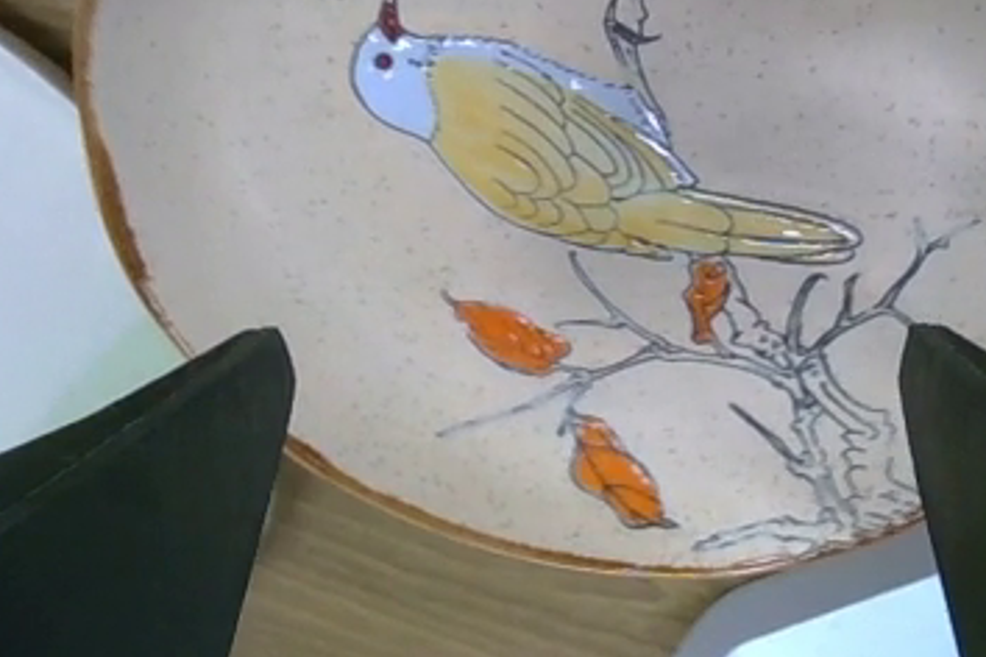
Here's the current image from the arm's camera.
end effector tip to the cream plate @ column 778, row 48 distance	7.7 cm.
